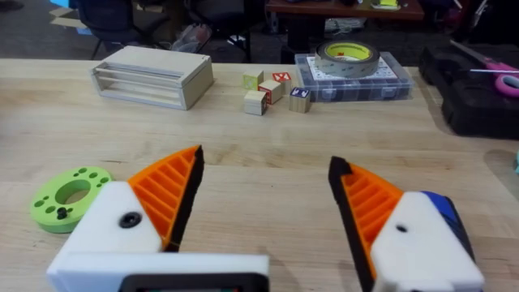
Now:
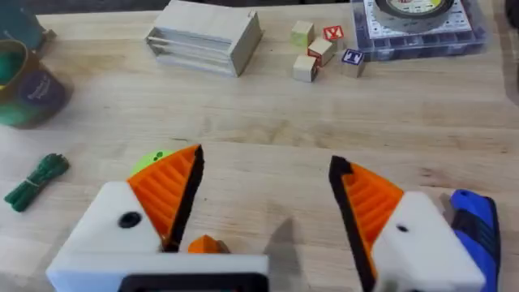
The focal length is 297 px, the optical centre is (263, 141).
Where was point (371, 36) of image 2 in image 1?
[315, 79]
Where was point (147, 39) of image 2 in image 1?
[95, 71]
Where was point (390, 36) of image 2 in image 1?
[331, 79]
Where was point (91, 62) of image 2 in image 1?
[22, 95]
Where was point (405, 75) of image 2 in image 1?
[348, 112]
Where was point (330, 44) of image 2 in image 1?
[279, 83]
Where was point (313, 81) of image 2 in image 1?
[263, 115]
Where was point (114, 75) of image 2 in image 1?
[46, 106]
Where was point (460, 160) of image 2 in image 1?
[410, 175]
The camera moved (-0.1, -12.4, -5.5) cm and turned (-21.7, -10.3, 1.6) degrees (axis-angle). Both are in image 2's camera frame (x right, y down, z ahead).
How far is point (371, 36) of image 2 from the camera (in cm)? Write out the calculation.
In image 1: (315, 79)
Lens distortion: small
Without the rotation = (315, 79) rotated by (21.7, 10.3, -1.6) degrees = (384, -67)
Parallax in y = -67 - 36 = -103 px
Pixels from centre = -67 - 141 = -208 px
Depth = (focal length * move down - pixels from centre * move ahead) / parallax = (297 * (-12.4) - (-208) * (-5.5)) / (-103) = (-3682.8 - 1144) / (-103) = -4826.8 / (-103) = 46.9 cm
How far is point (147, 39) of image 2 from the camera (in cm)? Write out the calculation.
In image 1: (95, 71)
Lens distortion: small
Without the rotation = (95, 71) rotated by (21.7, 10.3, -1.6) degrees = (135, -49)
Parallax in y = -49 - 39 = -88 px
Pixels from centre = -49 - 141 = -190 px
Depth = (focal length * move down - pixels from centre * move ahead) / parallax = (297 * (-12.4) - (-190) * (-5.5)) / (-88) = (-3682.8 - 1045) / (-88) = -4727.8 / (-88) = 53.7 cm
